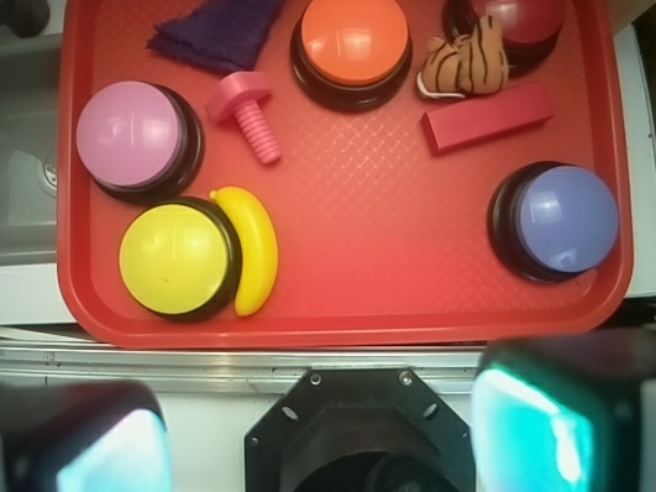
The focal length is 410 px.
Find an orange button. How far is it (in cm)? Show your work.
Position in the image: (351, 37)
Edges: (306, 11), (401, 58)
Size in pixels = √((401 - 306)² + (58 - 11)²) = 106 px
Real size ≈ 7.0 cm
Depth = focal length × real size / size in pixels = 410 × 7.0 / 106 = 27.1 cm
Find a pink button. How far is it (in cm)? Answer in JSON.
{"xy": [136, 136], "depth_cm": 26.0}
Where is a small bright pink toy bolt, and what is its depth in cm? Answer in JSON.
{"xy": [248, 110], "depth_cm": 27.1}
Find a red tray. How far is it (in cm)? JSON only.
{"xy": [370, 278], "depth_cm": 28.9}
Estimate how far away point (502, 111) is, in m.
0.279
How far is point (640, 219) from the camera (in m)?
0.305
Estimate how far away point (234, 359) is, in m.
0.279
